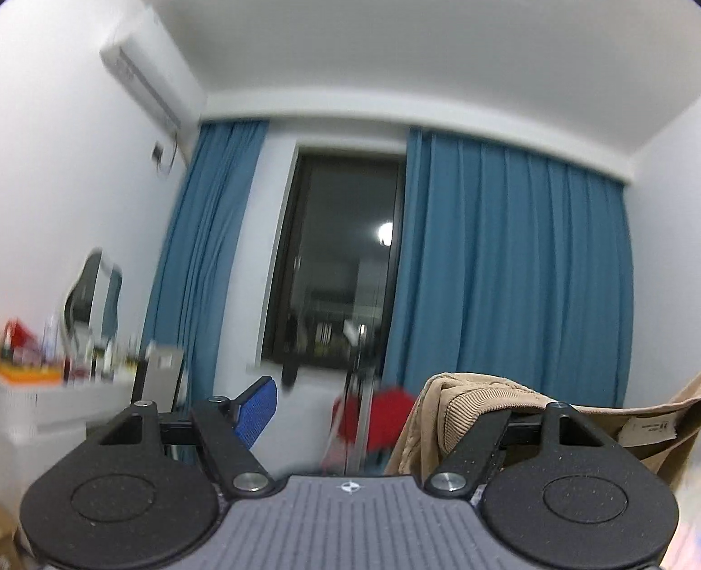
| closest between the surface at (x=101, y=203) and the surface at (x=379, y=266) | the surface at (x=101, y=203) |
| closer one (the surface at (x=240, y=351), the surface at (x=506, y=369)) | the surface at (x=506, y=369) |
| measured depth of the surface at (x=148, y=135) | 1.56 m |
